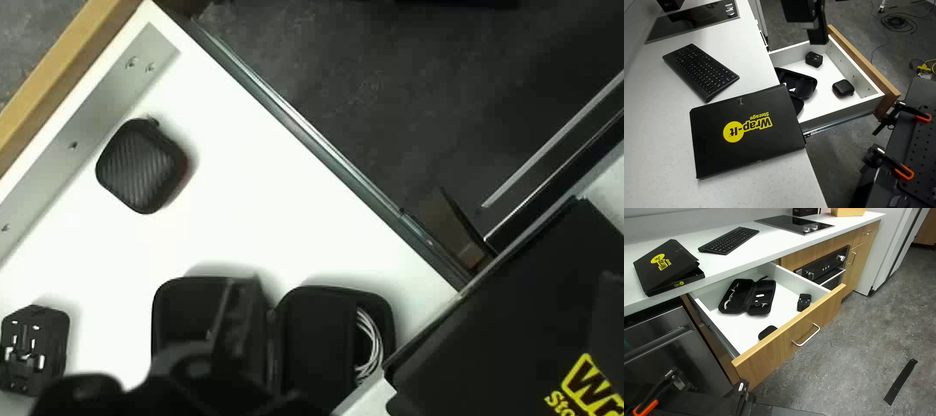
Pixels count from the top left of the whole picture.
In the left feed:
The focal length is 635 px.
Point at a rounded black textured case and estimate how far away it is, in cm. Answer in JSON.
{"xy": [145, 167], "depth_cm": 57.1}
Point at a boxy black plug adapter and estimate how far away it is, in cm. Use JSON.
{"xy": [31, 349], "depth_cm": 61.5}
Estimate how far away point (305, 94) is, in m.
1.270
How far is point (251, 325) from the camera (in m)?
0.136
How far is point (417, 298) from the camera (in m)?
0.573
